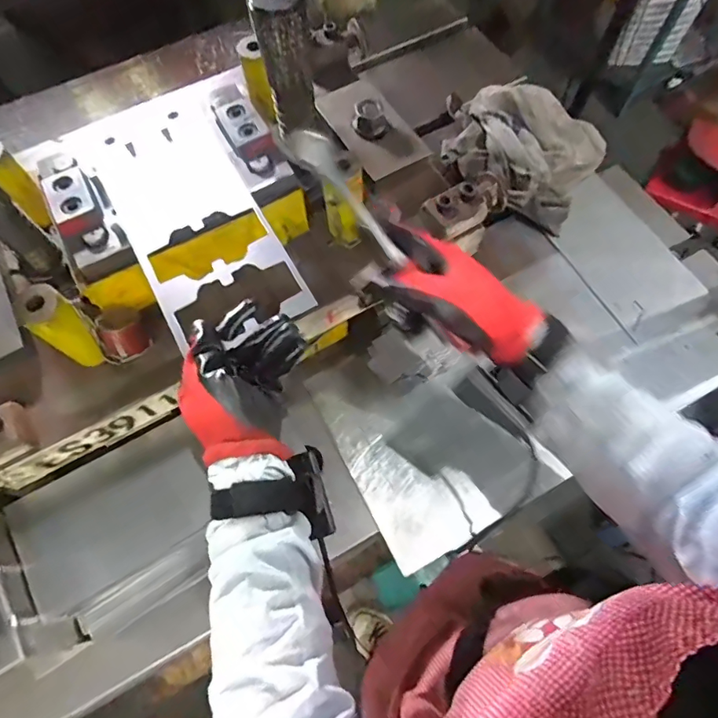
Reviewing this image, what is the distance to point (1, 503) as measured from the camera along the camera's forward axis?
50.2 cm

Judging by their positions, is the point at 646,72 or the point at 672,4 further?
the point at 646,72

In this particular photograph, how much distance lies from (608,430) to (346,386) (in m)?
0.322

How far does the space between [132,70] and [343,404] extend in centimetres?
110.6

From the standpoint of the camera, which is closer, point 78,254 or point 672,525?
point 672,525

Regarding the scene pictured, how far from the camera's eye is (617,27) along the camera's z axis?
4.683 ft

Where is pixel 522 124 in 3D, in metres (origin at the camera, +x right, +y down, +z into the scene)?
(0.246, -0.353, 0.726)

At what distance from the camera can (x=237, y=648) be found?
30.4 cm

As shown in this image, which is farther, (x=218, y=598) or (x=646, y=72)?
(x=646, y=72)

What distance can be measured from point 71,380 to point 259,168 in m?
0.285

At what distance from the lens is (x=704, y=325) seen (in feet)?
2.124

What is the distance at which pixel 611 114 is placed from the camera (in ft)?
7.636

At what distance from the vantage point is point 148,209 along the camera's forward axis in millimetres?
467

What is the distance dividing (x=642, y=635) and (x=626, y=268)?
0.562 metres

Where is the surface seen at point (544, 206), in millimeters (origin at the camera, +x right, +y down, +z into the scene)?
(263, -215, 682)

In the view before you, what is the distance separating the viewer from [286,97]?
48.3cm

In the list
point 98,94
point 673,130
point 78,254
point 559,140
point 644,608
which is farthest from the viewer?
point 673,130

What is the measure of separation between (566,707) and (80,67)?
247.2 centimetres

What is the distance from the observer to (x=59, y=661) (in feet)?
1.653

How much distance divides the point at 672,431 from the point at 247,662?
1.109ft

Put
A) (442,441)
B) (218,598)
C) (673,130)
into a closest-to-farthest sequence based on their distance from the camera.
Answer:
(218,598) → (442,441) → (673,130)

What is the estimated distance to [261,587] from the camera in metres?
0.315

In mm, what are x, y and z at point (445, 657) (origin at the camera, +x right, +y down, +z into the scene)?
(80, 276, 447)
